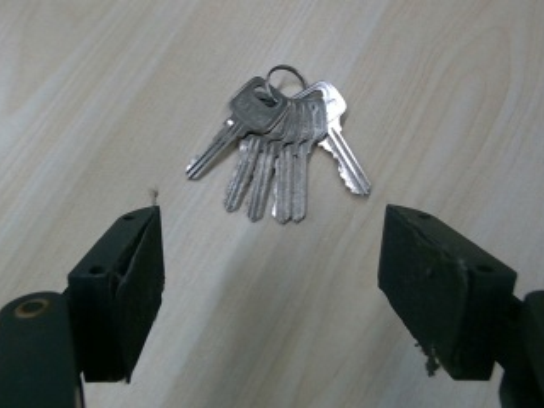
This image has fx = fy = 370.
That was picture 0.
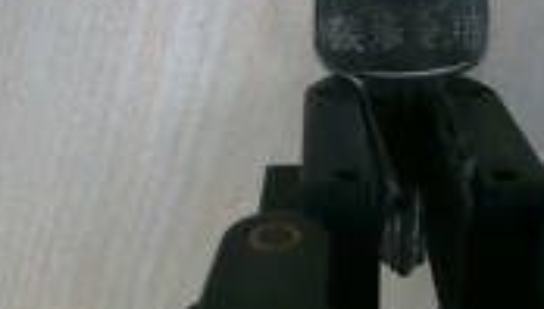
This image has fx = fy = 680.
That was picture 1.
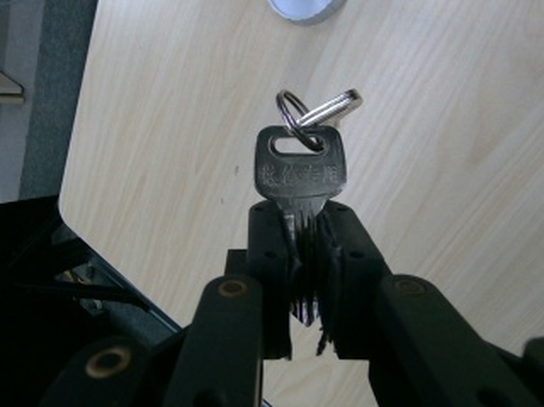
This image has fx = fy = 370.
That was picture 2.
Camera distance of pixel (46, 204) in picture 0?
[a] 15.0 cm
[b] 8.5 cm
a
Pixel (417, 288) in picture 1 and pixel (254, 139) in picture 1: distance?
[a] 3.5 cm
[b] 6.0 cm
a
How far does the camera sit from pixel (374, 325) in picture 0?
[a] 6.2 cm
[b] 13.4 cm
b
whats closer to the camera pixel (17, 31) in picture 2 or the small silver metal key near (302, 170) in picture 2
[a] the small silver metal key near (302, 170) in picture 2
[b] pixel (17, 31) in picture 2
a
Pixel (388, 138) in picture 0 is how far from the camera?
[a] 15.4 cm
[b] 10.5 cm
a
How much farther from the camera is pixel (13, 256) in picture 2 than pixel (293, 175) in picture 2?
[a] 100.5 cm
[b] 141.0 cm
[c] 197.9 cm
a
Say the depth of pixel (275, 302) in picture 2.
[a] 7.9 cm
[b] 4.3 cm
a
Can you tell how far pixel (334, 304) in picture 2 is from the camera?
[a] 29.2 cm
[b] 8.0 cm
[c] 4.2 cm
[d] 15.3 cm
b
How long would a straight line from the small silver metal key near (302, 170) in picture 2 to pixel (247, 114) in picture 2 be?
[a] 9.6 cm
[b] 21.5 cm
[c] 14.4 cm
b
